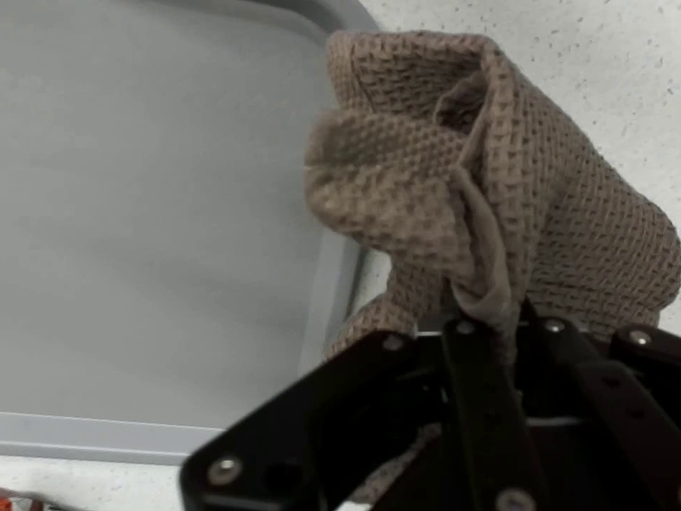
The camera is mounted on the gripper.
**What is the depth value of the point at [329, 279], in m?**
0.301 metres.

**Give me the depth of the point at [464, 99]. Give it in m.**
0.145 metres.

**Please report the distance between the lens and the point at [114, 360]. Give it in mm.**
328 millimetres.

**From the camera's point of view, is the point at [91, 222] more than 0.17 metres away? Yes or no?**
Yes.

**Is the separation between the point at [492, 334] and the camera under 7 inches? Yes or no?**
Yes.

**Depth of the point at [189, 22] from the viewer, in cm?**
24.2 centimetres.

